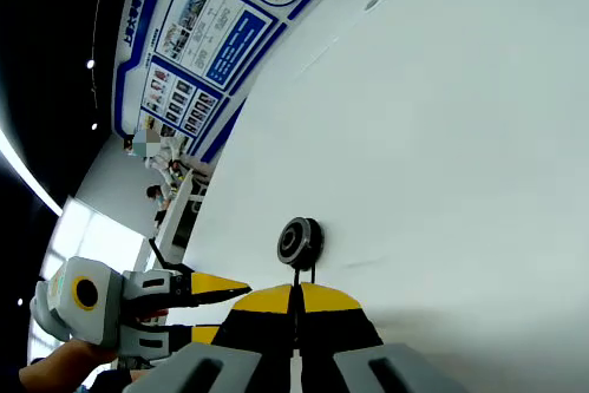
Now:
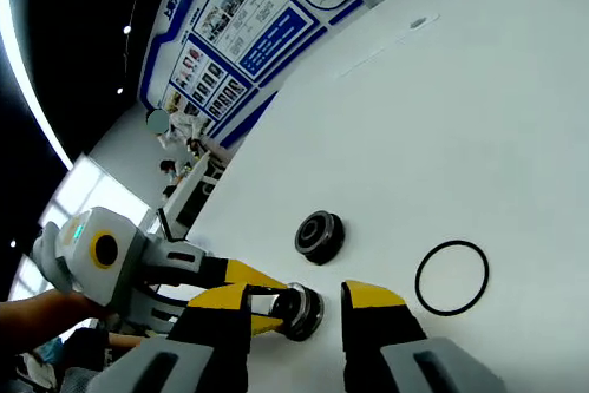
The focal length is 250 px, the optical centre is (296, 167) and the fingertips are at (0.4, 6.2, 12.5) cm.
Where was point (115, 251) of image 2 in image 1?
[95, 293]
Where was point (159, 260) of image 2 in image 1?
[136, 291]
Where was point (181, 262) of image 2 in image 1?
[154, 288]
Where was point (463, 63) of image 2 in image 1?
[420, 36]
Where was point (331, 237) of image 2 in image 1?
[310, 243]
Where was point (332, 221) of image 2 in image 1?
[308, 226]
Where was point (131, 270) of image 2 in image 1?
[116, 307]
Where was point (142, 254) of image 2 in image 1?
[122, 290]
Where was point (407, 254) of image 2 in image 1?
[385, 248]
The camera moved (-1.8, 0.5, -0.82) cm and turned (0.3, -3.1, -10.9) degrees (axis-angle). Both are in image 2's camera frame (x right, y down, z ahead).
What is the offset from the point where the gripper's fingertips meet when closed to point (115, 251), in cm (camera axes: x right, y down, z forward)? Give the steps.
Same point in image 1: (95, 293)
Lens distortion: too large to triangulate
Depth ≈ 13.9 cm
Right of the camera ≈ -13.2 cm
Down from the camera ≈ 6.2 cm
From the fingertips = (right, down, depth) − fingertips = (-13.2, 6.2, 13.9) − (0.4, 6.2, 12.5) = (-13.6, 0.0, 1.4) cm
Between the fingers? no
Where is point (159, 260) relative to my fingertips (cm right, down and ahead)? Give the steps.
Same point in image 1: (136, 291)
Lens distortion: too large to triangulate
Depth ≈ 17.5 cm
Right of the camera ≈ -11.3 cm
Down from the camera ≈ 7.7 cm
From the fingertips = (right, down, depth) − fingertips = (-11.3, 7.7, 17.5) − (0.4, 6.2, 12.5) = (-11.7, 1.5, 5.0) cm
Between the fingers? no
